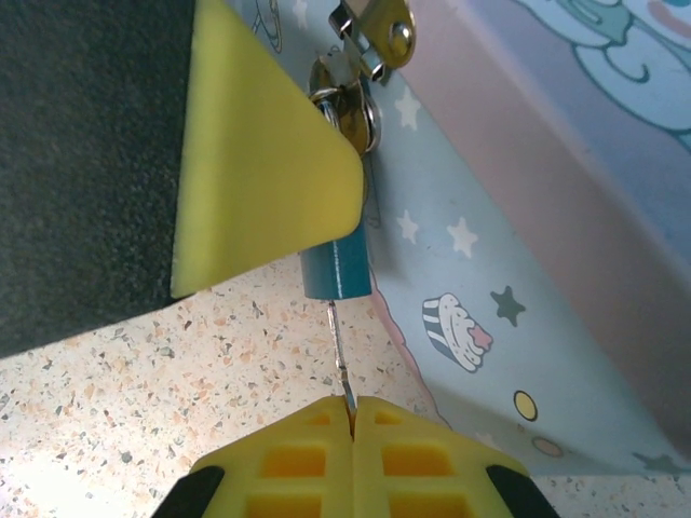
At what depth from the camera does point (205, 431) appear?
5.72 inches

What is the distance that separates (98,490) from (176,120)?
0.483 feet

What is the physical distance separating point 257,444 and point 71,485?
0.114m

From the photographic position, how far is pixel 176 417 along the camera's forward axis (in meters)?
0.147

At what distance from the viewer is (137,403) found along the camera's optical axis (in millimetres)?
149

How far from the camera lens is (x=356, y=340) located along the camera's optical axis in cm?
15.3

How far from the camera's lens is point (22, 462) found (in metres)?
0.144

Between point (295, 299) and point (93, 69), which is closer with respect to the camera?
point (93, 69)

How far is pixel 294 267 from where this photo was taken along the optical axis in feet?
0.529

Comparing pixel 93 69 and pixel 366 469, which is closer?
pixel 93 69

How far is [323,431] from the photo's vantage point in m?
0.075

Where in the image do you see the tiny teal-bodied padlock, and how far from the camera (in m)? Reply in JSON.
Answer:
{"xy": [337, 271], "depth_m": 0.085}

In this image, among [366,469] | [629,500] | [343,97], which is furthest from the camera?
[629,500]

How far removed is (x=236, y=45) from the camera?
0.159 ft

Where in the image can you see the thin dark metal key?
(338,348)

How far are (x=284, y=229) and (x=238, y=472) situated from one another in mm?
37

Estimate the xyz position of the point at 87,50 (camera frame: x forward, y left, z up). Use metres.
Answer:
(0.041, 0.026, 0.021)

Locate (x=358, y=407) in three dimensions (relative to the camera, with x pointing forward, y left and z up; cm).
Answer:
(8.4, -0.2, -2.9)

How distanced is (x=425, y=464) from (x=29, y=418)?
148mm
